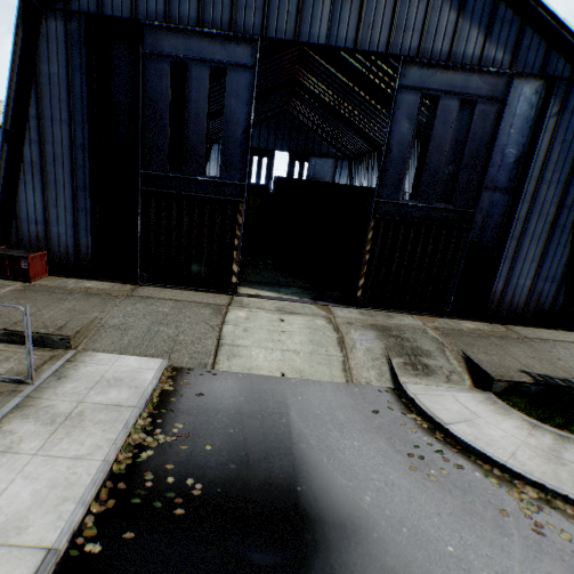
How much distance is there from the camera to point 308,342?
13.3 meters

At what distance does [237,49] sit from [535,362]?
16.5m

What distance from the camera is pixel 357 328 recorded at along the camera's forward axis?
49.4 ft

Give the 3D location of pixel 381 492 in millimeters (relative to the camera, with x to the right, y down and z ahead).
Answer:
(1965, 4325, 7608)

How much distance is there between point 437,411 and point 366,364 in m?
2.80

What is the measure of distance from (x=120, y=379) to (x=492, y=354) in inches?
518

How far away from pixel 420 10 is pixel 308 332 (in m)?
13.2

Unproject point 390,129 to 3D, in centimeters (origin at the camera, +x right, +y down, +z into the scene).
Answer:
(429, -652, 1573)

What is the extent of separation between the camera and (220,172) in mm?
15792

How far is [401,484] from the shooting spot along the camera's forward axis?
26.0 feet

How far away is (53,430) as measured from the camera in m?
7.63

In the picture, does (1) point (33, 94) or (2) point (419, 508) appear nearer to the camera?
(2) point (419, 508)

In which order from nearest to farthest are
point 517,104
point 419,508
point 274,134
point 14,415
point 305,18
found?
point 419,508 → point 14,415 → point 305,18 → point 517,104 → point 274,134

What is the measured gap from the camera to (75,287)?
50.4 feet

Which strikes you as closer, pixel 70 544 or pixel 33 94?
pixel 70 544

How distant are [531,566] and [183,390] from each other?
27.5 feet

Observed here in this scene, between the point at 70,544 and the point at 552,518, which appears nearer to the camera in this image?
the point at 70,544

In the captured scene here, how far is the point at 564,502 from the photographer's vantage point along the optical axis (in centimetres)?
805

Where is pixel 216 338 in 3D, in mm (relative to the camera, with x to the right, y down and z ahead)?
(-2542, 1861, 12797)

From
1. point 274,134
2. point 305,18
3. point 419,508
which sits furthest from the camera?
point 274,134

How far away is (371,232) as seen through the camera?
55.4ft

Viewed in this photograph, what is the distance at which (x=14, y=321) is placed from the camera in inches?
448

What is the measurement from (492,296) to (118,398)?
17030mm
